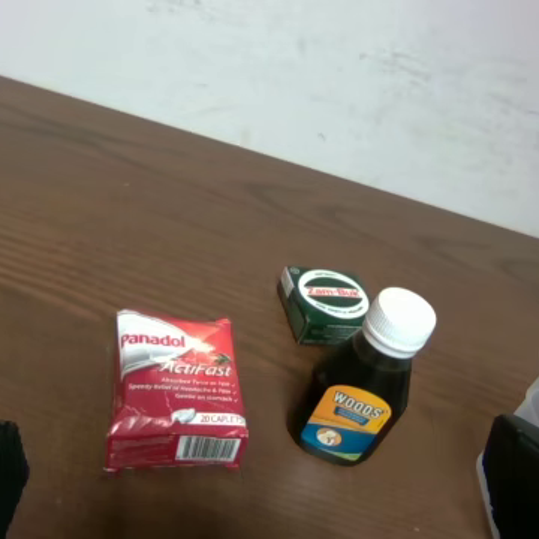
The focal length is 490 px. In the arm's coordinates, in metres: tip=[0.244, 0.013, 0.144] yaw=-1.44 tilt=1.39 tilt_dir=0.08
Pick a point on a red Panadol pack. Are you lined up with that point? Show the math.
Red Panadol pack: at (177, 427)
Going straight down, the gripper lands: below the picture
Gap right in the picture: about 0.001 m
Gap up in the picture: about 0.089 m
Picture right, in the arm's axes = (cos(yaw), sin(yaw)) = (cos(-1.44), sin(-1.44)) = (0.130, -0.991)
Picture up, in the arm's axes = (-sin(yaw), cos(yaw)) = (0.991, 0.130)
Move = gap right * picture right + gap up * picture up = 0.001 * (0.130, -0.991) + 0.089 * (0.991, 0.130) = (0.088, 0.011) m
New position = tip + move = (0.244, 0.013) + (0.088, 0.011) = (0.332, 0.024) m
Distance to move = sqrt(0.088^2 + 0.011^2) = 0.089 m
Lined up (within 0.02 m)? 0.089 >= 0.02, so no
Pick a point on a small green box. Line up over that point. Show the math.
Small green box: at (324, 297)
Going straight down, the gripper lands: below the picture
Gap right in the picture: about 0.097 m
Gap up in the picture: about 0.221 m
Picture right, in the arm's axes = (cos(yaw), sin(yaw)) = (cos(-1.44), sin(-1.44)) = (0.130, -0.991)
Picture up, in the arm's axes = (-sin(yaw), cos(yaw)) = (0.991, 0.130)
Move = gap right * picture right + gap up * picture up = 0.097 * (0.130, -0.991) + 0.221 * (0.991, 0.130) = (0.232, -0.067) m
New position = tip + move = (0.244, 0.013) + (0.232, -0.067) = (0.476, -0.054) m
Distance to move = sqrt(0.232^2 + (-0.067)^2) = 0.241 m
Lined up already (within 0.02 m)? 0.241 >= 0.02, so no
